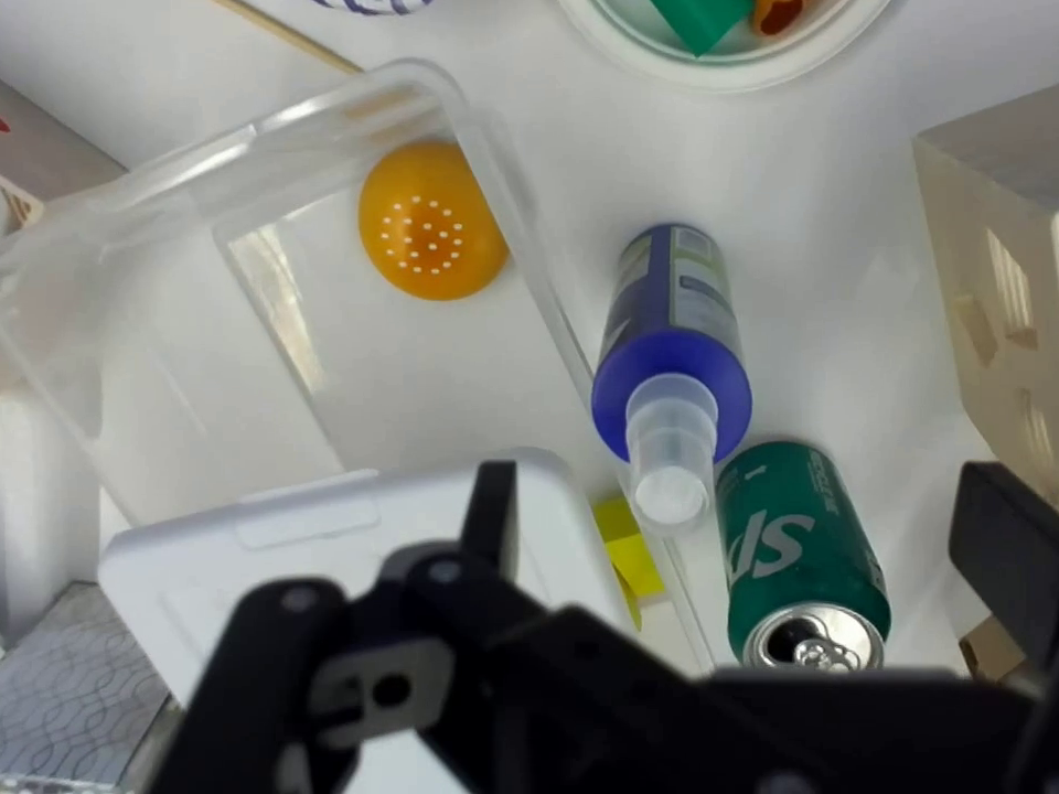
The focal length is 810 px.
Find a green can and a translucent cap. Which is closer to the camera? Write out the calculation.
Green can: pixel (809, 604), depth ~ 30.7 cm
Translucent cap: pixel (671, 409), depth ~ 23.0 cm
Comparison: 23.0 < 30.7
Closer: translucent cap
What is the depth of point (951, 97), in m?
0.33
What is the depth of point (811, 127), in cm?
34.2
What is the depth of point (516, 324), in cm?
39.3
